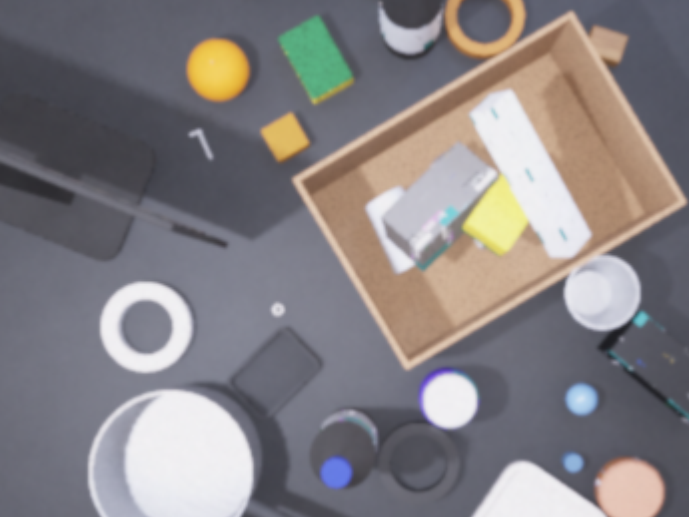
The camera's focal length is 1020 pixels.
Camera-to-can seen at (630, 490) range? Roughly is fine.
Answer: Roughly 1.3m
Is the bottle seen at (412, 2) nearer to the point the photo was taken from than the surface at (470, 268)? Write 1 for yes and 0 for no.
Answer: 1
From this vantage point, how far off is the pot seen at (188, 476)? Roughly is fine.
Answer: Roughly 1.4m
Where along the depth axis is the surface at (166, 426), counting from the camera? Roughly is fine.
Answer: Roughly 1.4m
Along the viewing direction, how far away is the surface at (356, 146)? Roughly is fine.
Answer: Roughly 1.2m
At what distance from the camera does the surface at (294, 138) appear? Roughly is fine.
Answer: Roughly 1.4m
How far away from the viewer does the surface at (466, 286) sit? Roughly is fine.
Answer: Roughly 1.4m
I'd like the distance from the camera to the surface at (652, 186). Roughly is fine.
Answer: Roughly 1.3m
